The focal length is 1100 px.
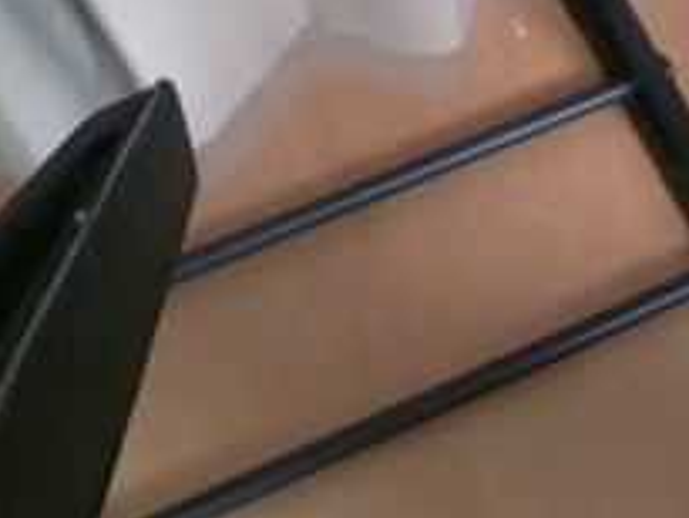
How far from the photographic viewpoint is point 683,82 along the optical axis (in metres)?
0.856

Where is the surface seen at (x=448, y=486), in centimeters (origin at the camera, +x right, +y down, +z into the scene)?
(7.4, 15.5, 77.2)

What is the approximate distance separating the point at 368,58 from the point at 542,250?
21.6 centimetres

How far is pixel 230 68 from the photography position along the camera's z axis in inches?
31.52

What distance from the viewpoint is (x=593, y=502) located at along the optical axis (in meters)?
0.756

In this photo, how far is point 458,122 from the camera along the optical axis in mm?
868

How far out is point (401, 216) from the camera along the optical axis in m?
0.844

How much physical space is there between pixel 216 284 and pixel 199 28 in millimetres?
199

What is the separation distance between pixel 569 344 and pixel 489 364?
0.194 ft

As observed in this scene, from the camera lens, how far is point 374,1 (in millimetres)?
787

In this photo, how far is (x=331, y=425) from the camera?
795mm

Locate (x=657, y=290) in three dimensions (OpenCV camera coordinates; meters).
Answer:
(0.228, 0.024, 0.783)

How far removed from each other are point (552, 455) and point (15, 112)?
0.421 m

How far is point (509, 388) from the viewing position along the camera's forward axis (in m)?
0.789

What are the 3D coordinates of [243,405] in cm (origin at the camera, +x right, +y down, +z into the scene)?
(-6.7, 10.1, 80.8)

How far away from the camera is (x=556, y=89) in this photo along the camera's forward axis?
0.867 metres

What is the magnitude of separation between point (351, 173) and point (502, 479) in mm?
260

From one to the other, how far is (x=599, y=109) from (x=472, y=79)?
107mm
